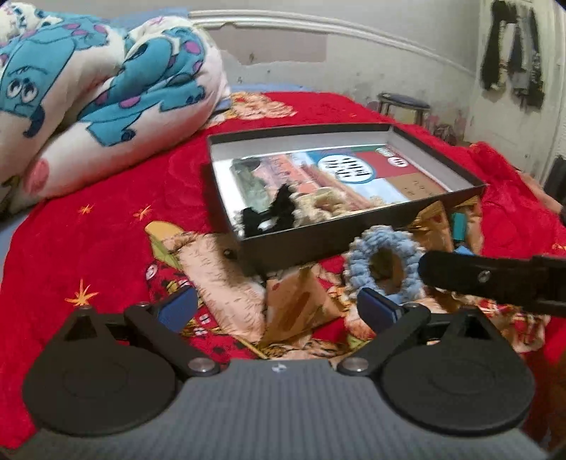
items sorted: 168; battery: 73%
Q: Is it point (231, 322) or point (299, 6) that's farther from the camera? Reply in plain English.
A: Looks like point (299, 6).
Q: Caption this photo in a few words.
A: Gripper facing scrunchies and a box on a bed
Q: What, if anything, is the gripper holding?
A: nothing
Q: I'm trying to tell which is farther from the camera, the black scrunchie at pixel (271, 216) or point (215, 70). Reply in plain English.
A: Point (215, 70) is more distant.
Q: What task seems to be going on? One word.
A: tidying
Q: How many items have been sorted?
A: 168 items
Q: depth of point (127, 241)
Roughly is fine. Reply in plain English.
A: 23 cm or so.
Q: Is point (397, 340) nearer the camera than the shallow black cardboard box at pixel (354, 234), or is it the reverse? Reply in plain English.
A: Point (397, 340), it seems.
